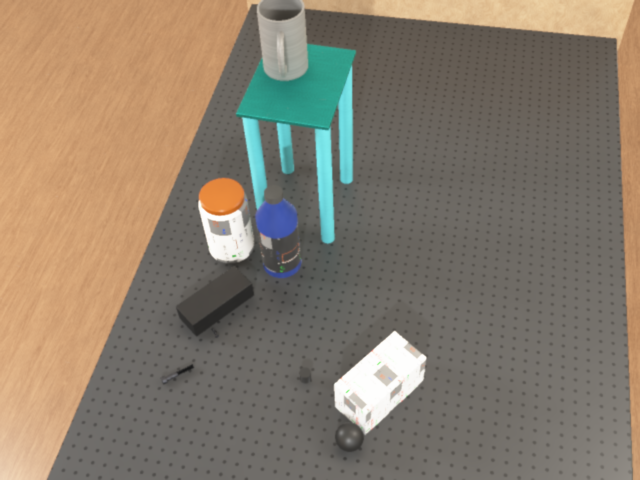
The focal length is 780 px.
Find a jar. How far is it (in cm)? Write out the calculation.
Pixel: (226, 220)
Edge pixels: (204, 226), (249, 214)
Size in pixels = sqrt((249 - 204)^2 + (226 - 214)^2) = 47 px
Actual size: about 7.7 cm
Depth = focal length * actual size / size in pixels = 780 * 7.7 / 47 = 127.8 cm
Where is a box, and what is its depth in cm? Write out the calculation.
Pixel: (379, 382)
Edge pixels: (344, 414), (414, 349)
Size in pixels = sqrt((414 - 344)^2 + (414 - 349)^2) = 96 px
Actual size: about 14.5 cm
Depth = focal length * actual size / size in pixels = 780 * 14.5 / 96 = 117.8 cm
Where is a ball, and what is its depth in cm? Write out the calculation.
Pixel: (349, 437)
Edge pixels: (349, 422), (349, 451)
Size in pixels = 451 - 422 = 29 px
Actual size: about 4.1 cm
Depth = focal length * actual size / size in pixels = 780 * 4.1 / 29 = 110.3 cm
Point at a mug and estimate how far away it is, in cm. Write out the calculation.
Pixel: (283, 38)
Edge pixels: (261, 41), (305, 38)
Size in pixels = sqrt((305 - 261)^2 + (41 - 38)^2) = 44 px
Actual size: about 6.7 cm
Depth = focal length * actual size / size in pixels = 780 * 6.7 / 44 = 118.8 cm
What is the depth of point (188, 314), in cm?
127.8
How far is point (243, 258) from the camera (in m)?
1.381
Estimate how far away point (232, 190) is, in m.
1.299
